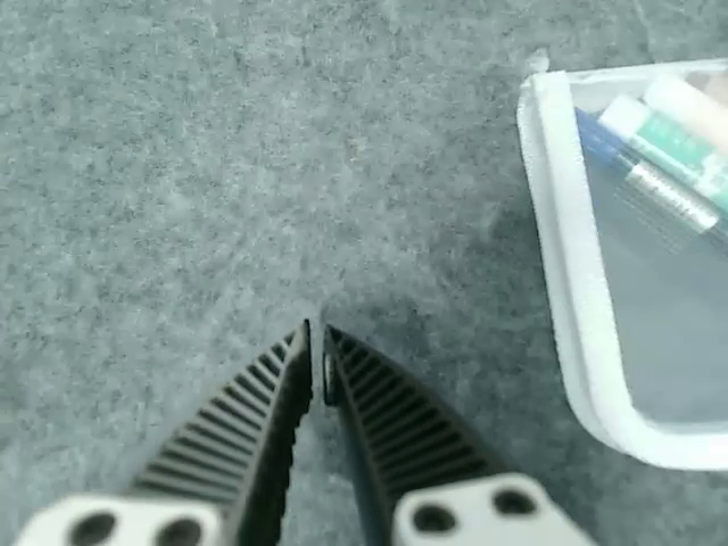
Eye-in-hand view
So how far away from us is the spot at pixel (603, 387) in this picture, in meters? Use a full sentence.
The distance from the camera to the spot at pixel (603, 387) is 0.146 meters.
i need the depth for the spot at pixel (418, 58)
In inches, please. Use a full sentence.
The spot at pixel (418, 58) sits 8.4 inches from the camera.
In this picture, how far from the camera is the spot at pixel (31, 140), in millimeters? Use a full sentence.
The camera sees the spot at pixel (31, 140) at a depth of 212 millimeters.
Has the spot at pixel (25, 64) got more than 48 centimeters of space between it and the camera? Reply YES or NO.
NO
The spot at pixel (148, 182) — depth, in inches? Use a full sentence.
The spot at pixel (148, 182) sits 8.0 inches from the camera.
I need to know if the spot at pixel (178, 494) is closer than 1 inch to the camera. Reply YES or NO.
NO
